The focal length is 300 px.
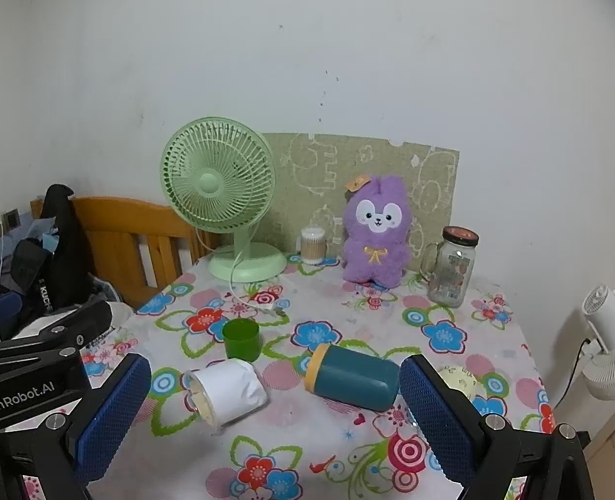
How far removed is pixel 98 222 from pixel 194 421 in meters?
0.83

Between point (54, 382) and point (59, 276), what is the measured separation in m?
0.96

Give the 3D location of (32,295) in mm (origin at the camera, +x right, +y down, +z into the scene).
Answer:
(-882, 129, 660)

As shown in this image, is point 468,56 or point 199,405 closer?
point 199,405

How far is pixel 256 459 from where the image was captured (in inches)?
10.11

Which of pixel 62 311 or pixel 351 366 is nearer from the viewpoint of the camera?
pixel 351 366

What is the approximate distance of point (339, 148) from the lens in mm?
627

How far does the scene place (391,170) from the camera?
617 mm

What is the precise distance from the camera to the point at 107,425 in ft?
0.20

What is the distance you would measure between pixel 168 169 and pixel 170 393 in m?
0.39

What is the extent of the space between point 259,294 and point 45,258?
0.72m

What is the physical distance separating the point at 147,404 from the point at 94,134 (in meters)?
0.87

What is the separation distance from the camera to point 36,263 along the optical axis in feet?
2.17

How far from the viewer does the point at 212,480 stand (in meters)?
0.23

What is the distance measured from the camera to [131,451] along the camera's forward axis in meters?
0.23

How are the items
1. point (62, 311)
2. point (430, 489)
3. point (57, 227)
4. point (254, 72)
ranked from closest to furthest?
1. point (430, 489)
2. point (254, 72)
3. point (62, 311)
4. point (57, 227)

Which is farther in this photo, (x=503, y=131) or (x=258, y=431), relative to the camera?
(x=503, y=131)

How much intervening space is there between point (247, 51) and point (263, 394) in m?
0.68

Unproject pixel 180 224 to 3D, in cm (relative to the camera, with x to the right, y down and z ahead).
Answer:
(-33.2, -7.0, 74.3)

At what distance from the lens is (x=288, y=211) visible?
710 millimetres

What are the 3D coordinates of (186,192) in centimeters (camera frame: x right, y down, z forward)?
(-21.2, -10.5, 49.7)

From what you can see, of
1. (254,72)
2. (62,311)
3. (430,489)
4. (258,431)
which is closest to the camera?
(430,489)

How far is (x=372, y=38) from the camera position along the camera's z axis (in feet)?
1.68
